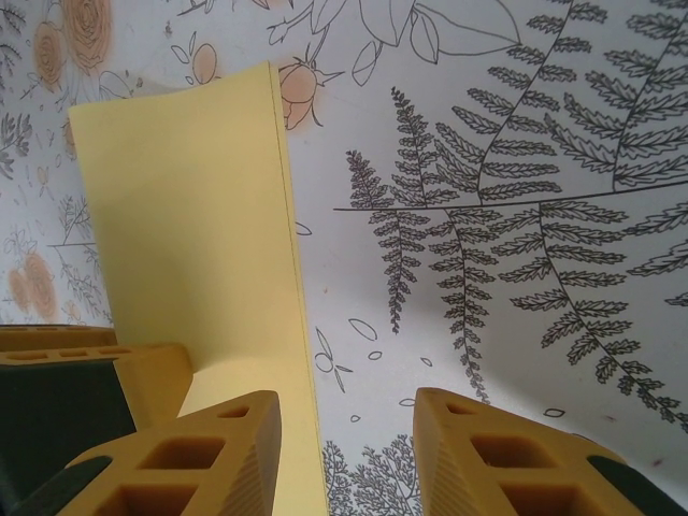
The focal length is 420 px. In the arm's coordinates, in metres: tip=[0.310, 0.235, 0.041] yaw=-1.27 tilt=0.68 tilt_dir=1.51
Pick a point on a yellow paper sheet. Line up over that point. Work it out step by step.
Yellow paper sheet: at (187, 182)
Where the gripper would land: (407, 365)
Error right in the image ≈ -0.088 m
Error up in the image ≈ 0.047 m
Image right, in the arm's axes = (cos(yaw), sin(yaw)) = (cos(-1.27), sin(-1.27)) = (0.296, -0.955)
Image up, in the arm's axes = (-sin(yaw), cos(yaw)) = (0.955, 0.296)
Move = error right · image right + error up · image up = -0.088 · (0.296, -0.955) + 0.047 · (0.955, 0.296) = (0.019, 0.098) m
Target = tip + move = (0.310, 0.235) + (0.019, 0.098) = (0.329, 0.333) m
Length of the move = √(0.019² + 0.098²) = 0.100 m
Lined up already (within 0.02 m)? 0.100 ≥ 0.02, so no
